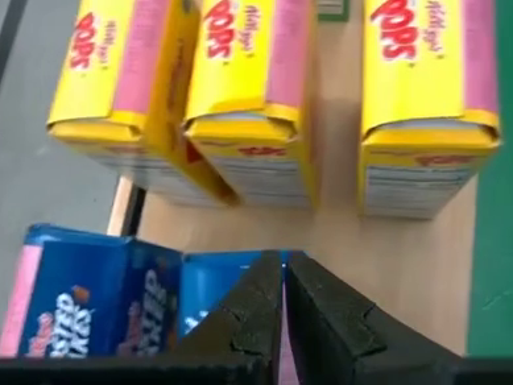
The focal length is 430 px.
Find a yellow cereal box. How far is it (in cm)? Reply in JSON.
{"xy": [247, 121], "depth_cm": 14.2}
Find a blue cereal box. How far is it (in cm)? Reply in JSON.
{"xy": [95, 293], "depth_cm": 13.8}
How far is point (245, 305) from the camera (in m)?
0.074
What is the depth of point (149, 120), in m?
0.153
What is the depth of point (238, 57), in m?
0.143
